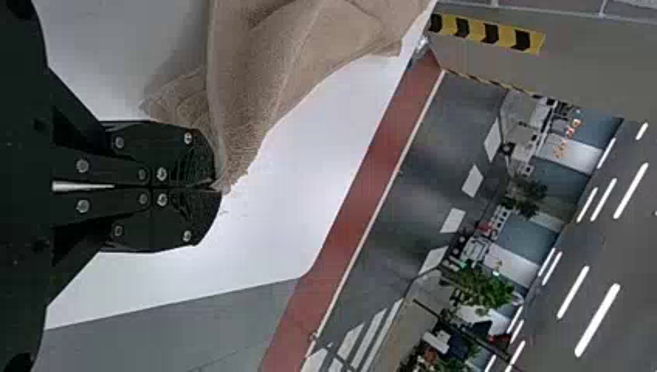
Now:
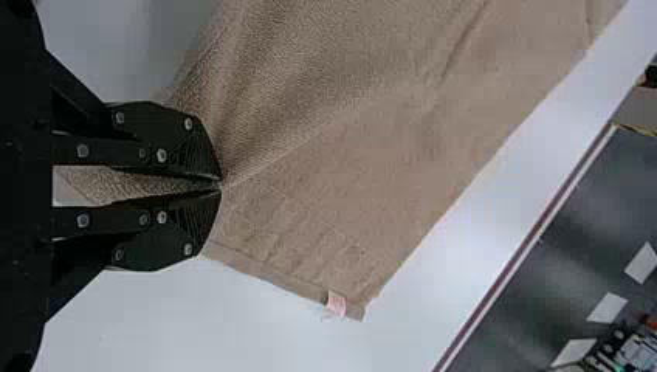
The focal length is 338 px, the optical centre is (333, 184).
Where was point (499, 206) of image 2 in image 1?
[344, 121]
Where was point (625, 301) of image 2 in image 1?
[463, 212]
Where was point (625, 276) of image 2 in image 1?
[462, 193]
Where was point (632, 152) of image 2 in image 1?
[457, 92]
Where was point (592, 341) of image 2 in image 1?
[445, 248]
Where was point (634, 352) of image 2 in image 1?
[471, 249]
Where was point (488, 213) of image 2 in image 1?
[336, 126]
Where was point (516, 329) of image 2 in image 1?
[390, 250]
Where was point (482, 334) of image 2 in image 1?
[364, 259]
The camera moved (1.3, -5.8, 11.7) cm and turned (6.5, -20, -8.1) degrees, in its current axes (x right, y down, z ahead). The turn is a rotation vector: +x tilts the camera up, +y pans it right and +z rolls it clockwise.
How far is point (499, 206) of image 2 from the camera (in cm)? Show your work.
Same point in image 1: (344, 121)
Lens distortion: small
Without the rotation = (344, 121) rotated by (-6.5, 20, 8.1) degrees = (474, 168)
Shift in y = 168 - 206 = -38 px
Pixels from centre = 168 - 184 = -16 px
Depth = (focal length * move down - pixels from centre * move ahead) / shift = (338 * (-5.8) - (-16) * 11.7) / (-38) = (-1960.4 - (-187.2)) / (-38) = -1773.2 / (-38) = 46.7 cm
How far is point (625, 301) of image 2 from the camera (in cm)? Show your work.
Same point in image 1: (463, 212)
Lens distortion: small
Without the rotation = (463, 212) rotated by (-6.5, 20, 8.1) degrees = (622, 296)
Shift in y = 296 - 301 = -5 px, too small to triangulate
Depth: about 641.4 cm
